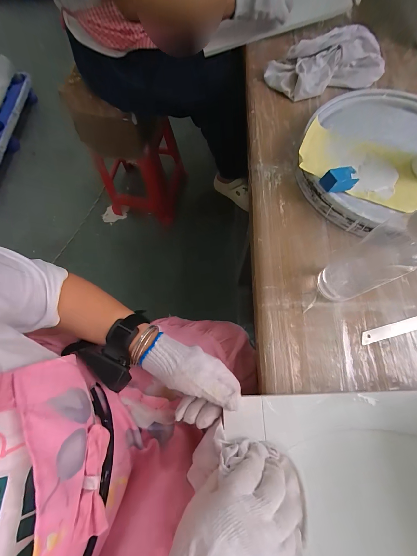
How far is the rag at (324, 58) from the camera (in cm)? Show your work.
Opposite edges: (263, 76), (381, 53)
Actual size: about 24.2 cm
Size in pixels = sqrt((381 - 263)^2 + (76 - 53)^2) = 120 px
Focal length: about 240 px
Depth = focal length * actual size / size in pixels = 240 * 24.2 / 120 = 48.4 cm
